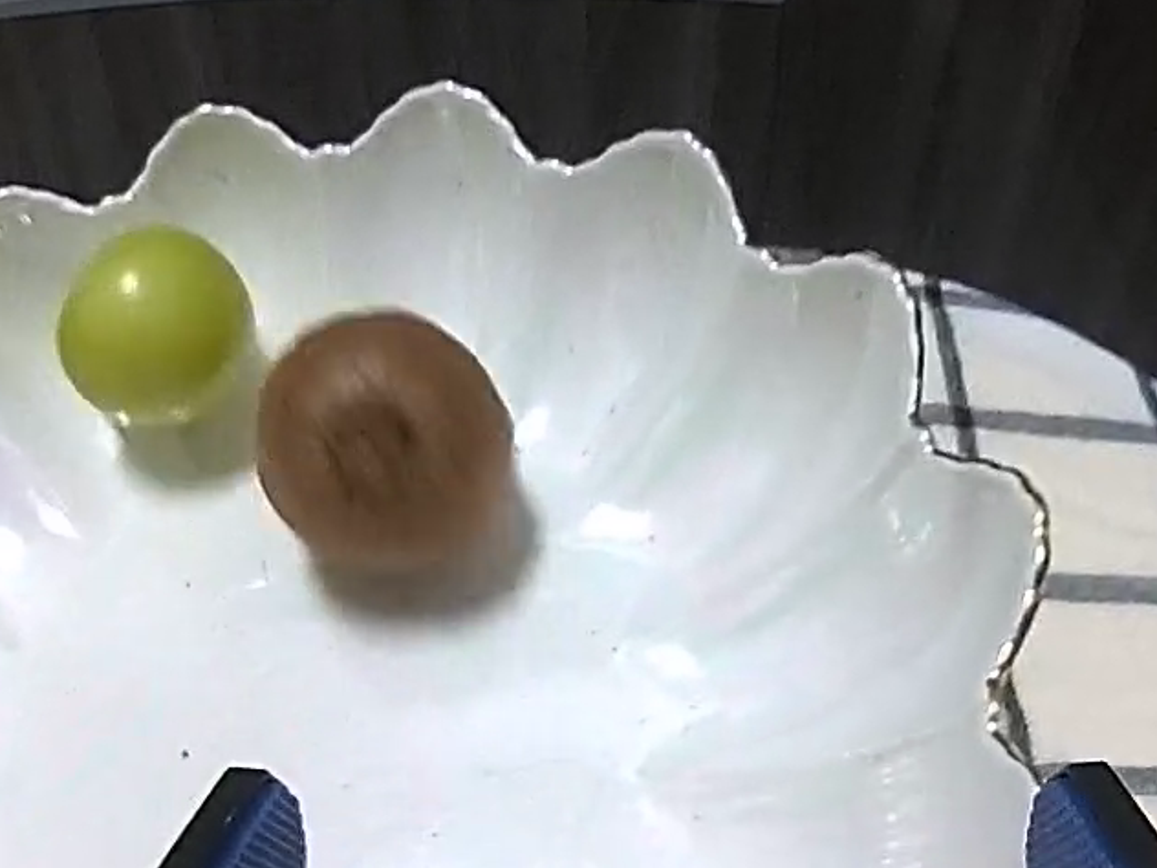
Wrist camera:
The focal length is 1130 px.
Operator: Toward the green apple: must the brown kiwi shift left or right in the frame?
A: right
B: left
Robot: B
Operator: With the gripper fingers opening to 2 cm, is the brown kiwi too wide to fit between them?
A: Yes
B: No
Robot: A
